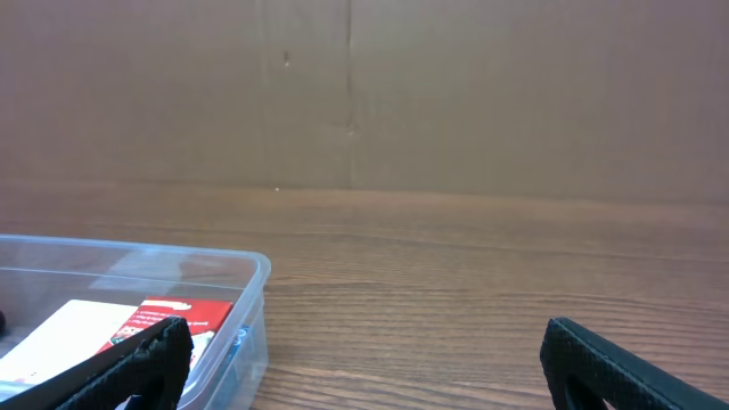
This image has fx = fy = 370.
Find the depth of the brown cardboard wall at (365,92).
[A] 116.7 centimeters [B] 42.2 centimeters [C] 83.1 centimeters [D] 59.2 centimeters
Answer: [D] 59.2 centimeters
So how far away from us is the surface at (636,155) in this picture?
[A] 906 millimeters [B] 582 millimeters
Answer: [B] 582 millimeters
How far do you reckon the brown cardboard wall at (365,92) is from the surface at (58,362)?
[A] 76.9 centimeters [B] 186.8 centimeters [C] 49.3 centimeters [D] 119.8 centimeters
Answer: [C] 49.3 centimeters
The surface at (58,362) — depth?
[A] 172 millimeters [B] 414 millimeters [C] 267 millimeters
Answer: [C] 267 millimeters
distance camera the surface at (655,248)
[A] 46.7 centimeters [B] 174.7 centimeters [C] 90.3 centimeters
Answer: [A] 46.7 centimeters
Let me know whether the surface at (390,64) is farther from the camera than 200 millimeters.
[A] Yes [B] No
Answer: [A] Yes
